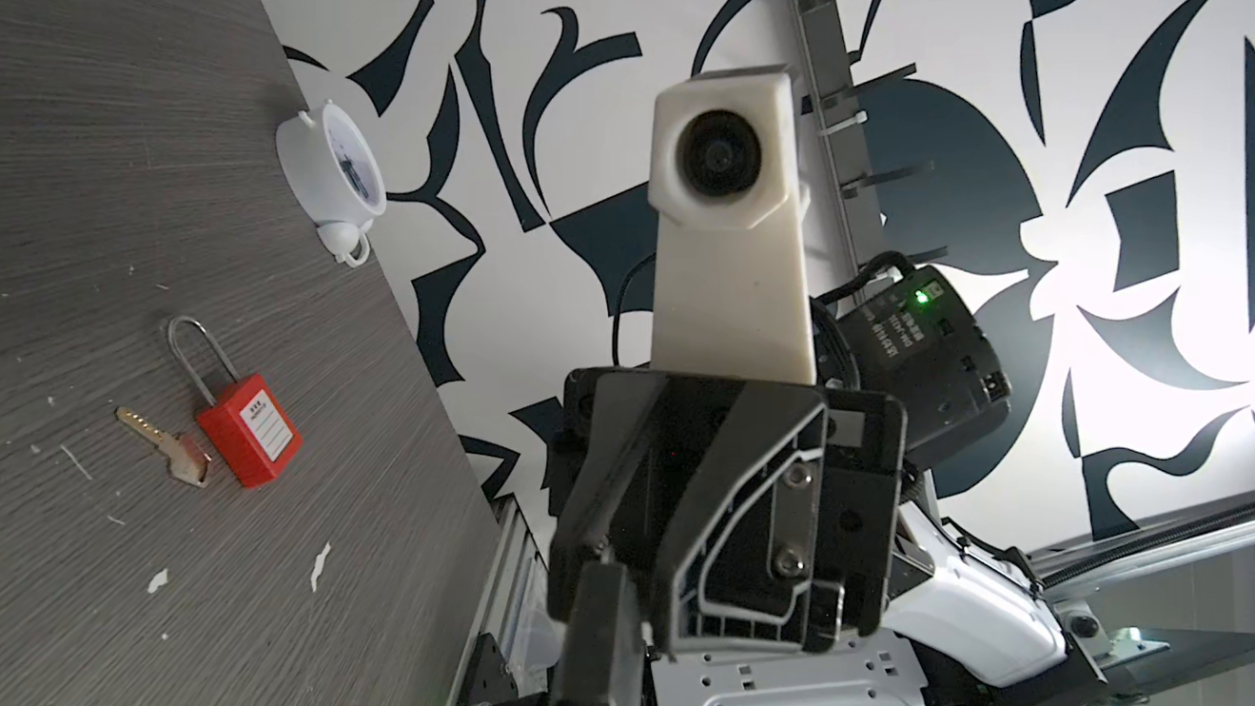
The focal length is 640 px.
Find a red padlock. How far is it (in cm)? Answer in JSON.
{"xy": [251, 434], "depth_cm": 33.4}
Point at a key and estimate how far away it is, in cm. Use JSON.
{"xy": [188, 465], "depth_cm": 31.1}
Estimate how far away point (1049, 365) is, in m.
0.670
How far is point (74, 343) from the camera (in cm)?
27.3
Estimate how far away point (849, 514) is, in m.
0.186
